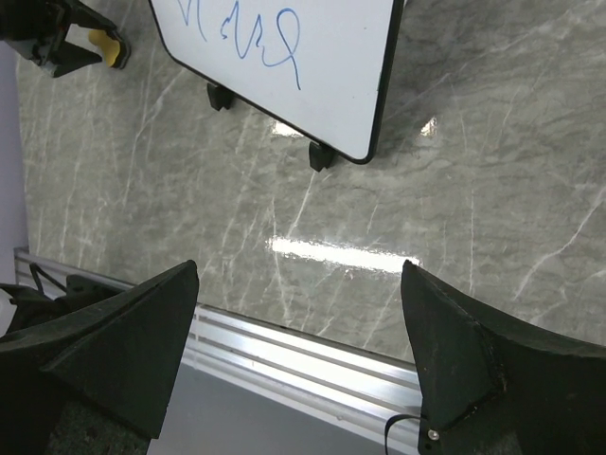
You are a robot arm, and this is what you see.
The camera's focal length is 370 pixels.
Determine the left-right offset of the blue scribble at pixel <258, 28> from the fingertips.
left by 4.2 cm

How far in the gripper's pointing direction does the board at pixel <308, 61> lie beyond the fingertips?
21.2 cm

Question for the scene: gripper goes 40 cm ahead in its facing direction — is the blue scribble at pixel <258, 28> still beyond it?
nope

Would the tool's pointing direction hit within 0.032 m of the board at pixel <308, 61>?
yep

